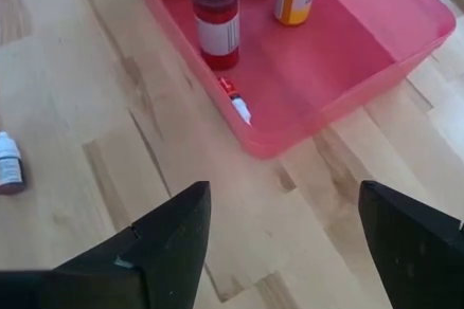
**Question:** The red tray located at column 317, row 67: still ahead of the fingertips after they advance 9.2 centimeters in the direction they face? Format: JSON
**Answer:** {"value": true}

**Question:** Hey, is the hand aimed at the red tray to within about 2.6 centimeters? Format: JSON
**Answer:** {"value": false}

